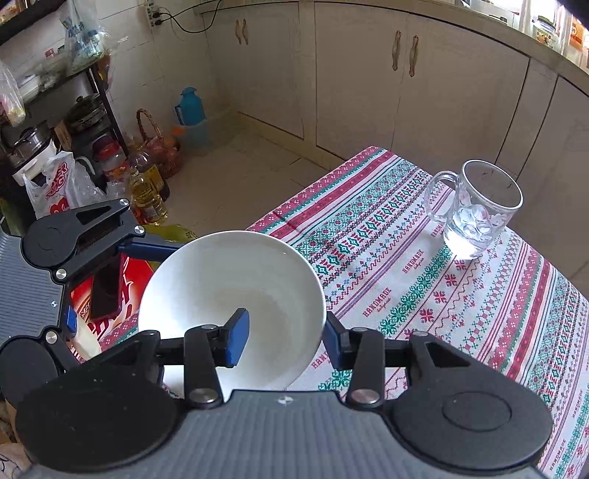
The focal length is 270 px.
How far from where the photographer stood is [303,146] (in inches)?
49.95

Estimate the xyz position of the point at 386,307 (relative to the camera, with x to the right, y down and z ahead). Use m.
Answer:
(0.101, 0.054, 0.255)

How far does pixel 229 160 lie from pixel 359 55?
854mm

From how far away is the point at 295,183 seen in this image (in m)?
1.218

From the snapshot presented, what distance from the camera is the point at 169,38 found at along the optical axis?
1054mm

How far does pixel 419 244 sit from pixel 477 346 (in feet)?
0.451

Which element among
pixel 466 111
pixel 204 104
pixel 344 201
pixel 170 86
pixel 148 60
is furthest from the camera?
pixel 204 104

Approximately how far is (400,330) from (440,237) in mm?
138

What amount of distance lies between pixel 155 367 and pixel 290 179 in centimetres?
122.6

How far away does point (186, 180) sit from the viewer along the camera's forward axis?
1292mm

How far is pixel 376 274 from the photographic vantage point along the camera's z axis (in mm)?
278

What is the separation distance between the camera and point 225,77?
1347 mm

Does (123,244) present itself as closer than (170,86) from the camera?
Yes

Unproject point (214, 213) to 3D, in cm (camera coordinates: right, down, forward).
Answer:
(-30.4, -17.0, 114.4)

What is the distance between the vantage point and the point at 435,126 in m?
0.709

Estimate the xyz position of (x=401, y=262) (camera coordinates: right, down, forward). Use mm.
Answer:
(129, 11, 285)

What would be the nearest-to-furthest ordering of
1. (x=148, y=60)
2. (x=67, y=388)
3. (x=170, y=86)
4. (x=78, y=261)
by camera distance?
(x=67, y=388), (x=78, y=261), (x=148, y=60), (x=170, y=86)

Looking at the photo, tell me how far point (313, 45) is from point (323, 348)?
1.055 metres

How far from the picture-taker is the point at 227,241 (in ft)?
0.557

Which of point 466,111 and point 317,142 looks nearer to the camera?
point 466,111

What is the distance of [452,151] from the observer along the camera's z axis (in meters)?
0.714

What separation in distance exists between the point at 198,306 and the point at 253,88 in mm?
1403
